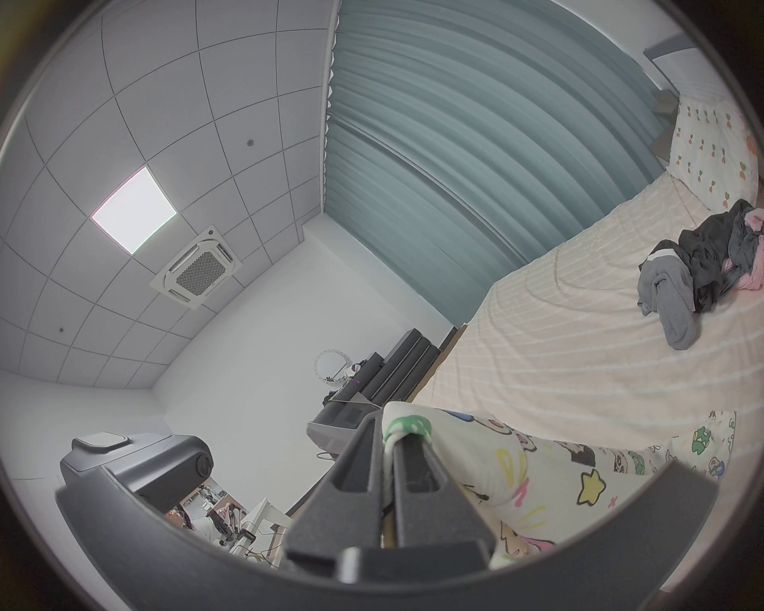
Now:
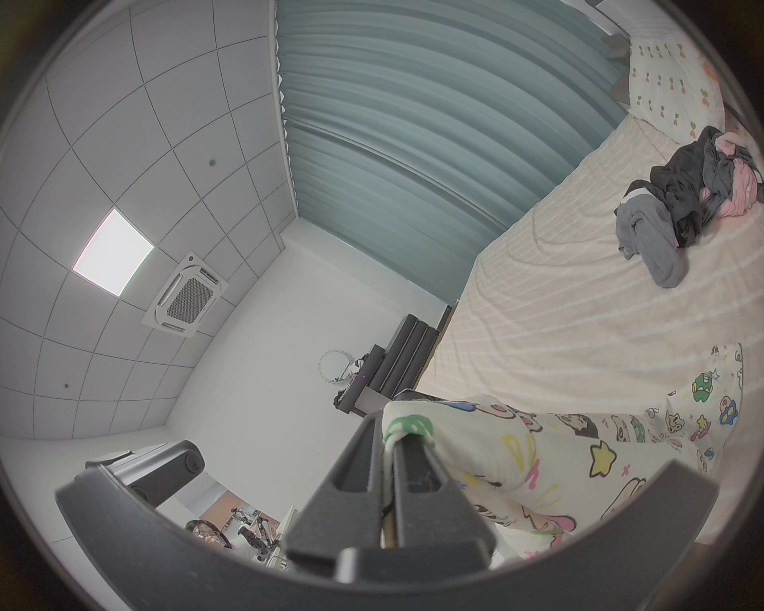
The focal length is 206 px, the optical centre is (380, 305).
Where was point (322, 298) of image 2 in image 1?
[331, 296]
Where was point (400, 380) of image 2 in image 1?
[393, 392]
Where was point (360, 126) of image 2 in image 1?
[401, 135]
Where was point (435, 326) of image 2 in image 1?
[437, 345]
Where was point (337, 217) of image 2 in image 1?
[361, 220]
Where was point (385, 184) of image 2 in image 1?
[415, 197]
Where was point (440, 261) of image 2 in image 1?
[455, 282]
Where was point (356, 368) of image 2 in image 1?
[352, 372]
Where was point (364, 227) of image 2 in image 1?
[386, 235]
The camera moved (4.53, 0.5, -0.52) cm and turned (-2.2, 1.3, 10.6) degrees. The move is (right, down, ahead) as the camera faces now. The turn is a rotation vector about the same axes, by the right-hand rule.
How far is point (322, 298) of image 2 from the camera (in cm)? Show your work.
Same point in image 1: (331, 296)
Lens distortion: small
With the camera's turn undone = (331, 296) rotated by (2.2, -1.3, -10.6) degrees = (324, 298)
Parallax in x = 324 − 322 = 2 px, too small to triangulate
Depth ≈ 319.9 cm
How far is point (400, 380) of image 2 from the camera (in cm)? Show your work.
Same point in image 1: (393, 392)
Lens distortion: small
With the camera's turn undone = (393, 392) rotated by (2.2, -1.3, -10.6) degrees = (403, 379)
Parallax in x = 403 − 400 = 3 px, too small to triangulate
Depth ≈ 261.9 cm
